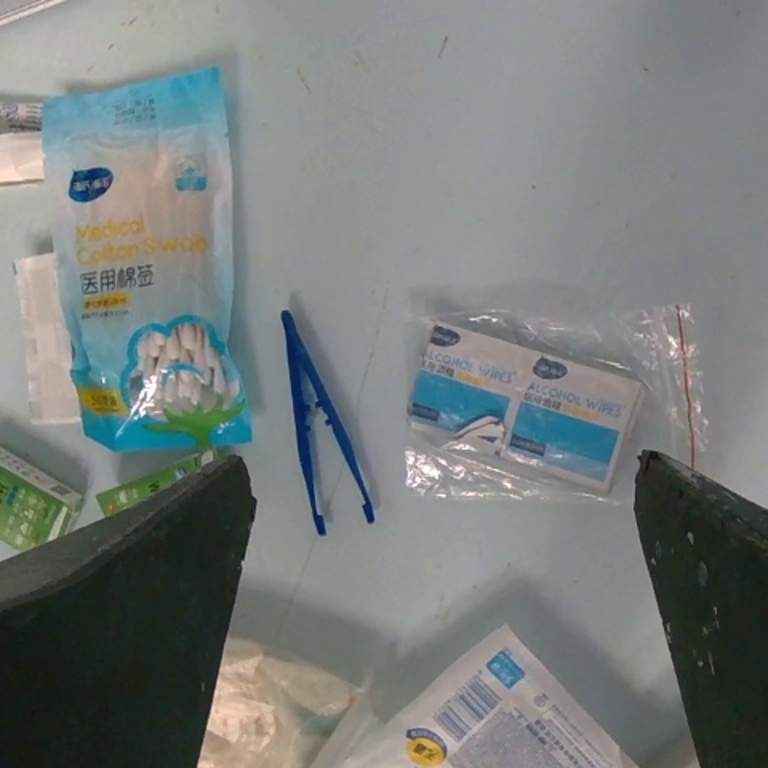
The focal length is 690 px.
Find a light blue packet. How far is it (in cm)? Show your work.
Location: (135, 136)
Edge pixels: (130, 85), (160, 449)
Size in pixels = sqrt((160 - 130)^2 + (449 - 85)^2) = 365 px
Physical size ≈ 17.7 cm
Distance from the camera = focal length * physical size / size in pixels = 690 * 17.7 / 365 = 33.5 cm
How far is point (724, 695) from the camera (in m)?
0.103
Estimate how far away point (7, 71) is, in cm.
34.7
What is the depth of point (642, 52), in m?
0.299
